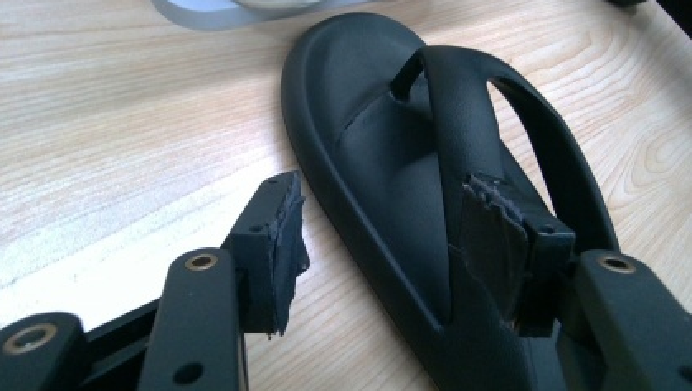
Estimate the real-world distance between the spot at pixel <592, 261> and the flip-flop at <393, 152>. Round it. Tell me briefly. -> It comes to 12 cm.
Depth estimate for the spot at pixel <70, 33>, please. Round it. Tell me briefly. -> Estimated at 16 cm.
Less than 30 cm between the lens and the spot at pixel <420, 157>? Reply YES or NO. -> YES
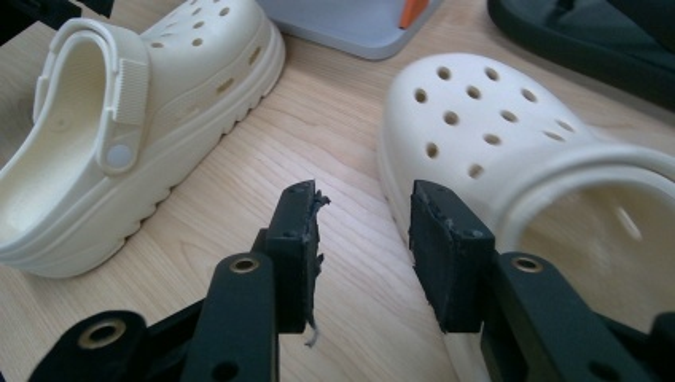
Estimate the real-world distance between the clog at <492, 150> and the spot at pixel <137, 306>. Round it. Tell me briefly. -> It comes to 23 cm.
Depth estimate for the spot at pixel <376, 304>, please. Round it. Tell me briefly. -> Estimated at 19 cm.
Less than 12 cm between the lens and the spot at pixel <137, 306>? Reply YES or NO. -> NO
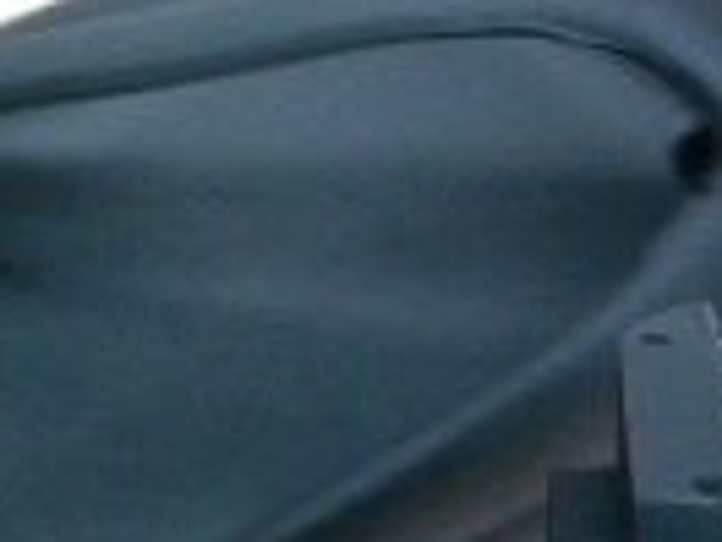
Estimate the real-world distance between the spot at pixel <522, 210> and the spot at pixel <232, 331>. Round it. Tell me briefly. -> It comes to 5 cm.
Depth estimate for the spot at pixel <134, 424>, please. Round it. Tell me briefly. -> Estimated at 18 cm.
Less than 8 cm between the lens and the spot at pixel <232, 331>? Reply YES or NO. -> NO
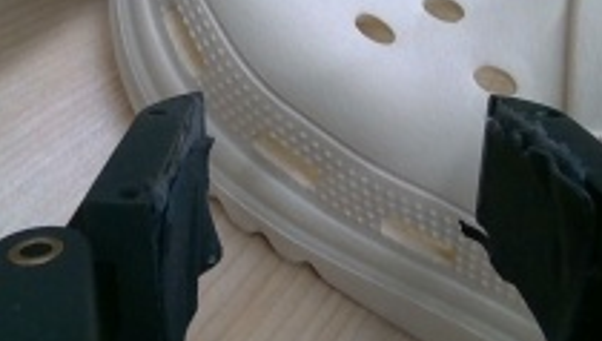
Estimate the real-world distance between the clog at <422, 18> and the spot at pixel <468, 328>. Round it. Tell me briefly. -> It comes to 8 cm.
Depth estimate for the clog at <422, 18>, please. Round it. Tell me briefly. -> Estimated at 14 cm.
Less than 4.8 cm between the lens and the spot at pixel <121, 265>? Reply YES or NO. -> NO
